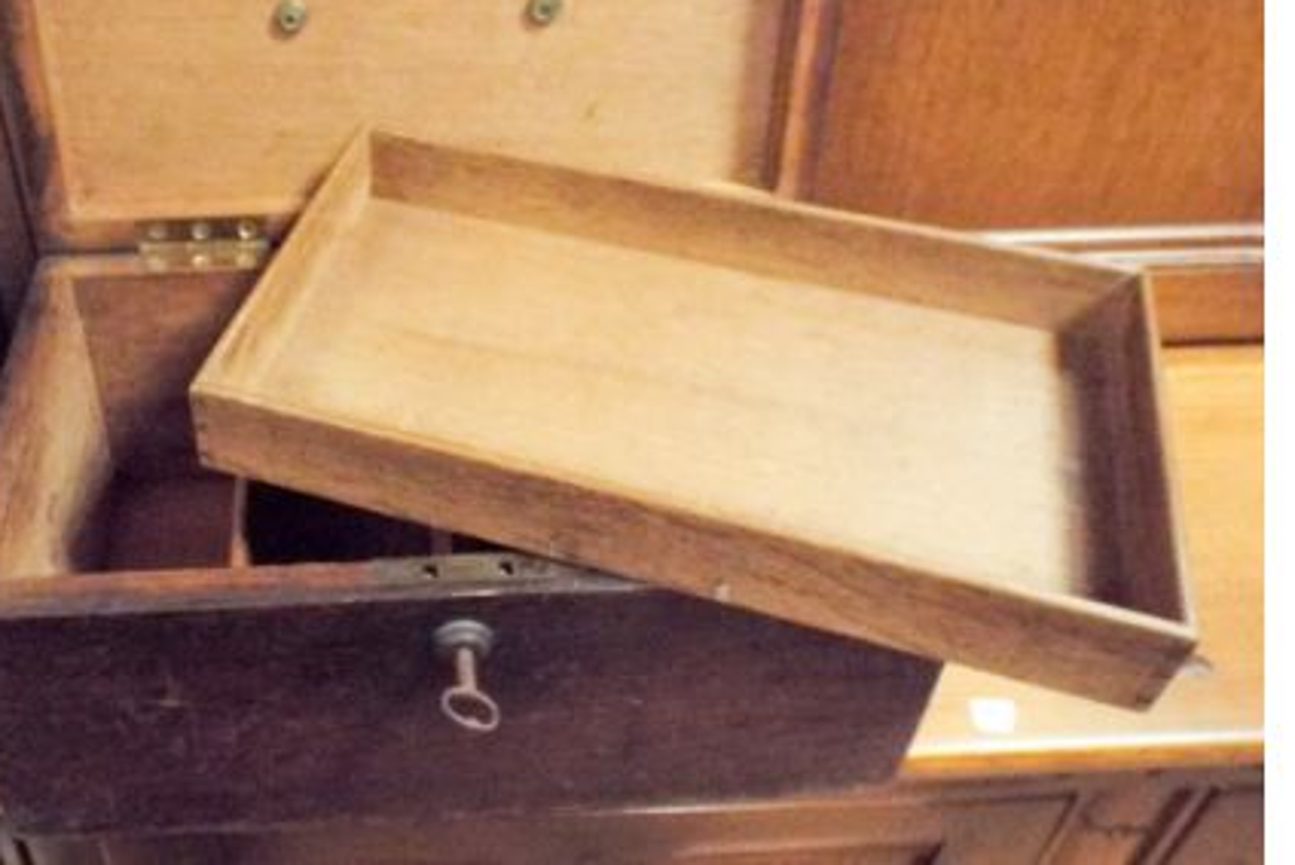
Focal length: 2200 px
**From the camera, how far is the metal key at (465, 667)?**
76.9 cm.

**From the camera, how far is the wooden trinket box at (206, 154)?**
91.1 cm.

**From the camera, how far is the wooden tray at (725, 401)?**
85.0 cm.

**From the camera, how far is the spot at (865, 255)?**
89.3 cm.

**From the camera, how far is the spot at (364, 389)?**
84.3 cm.

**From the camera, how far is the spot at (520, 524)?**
78.0 cm.

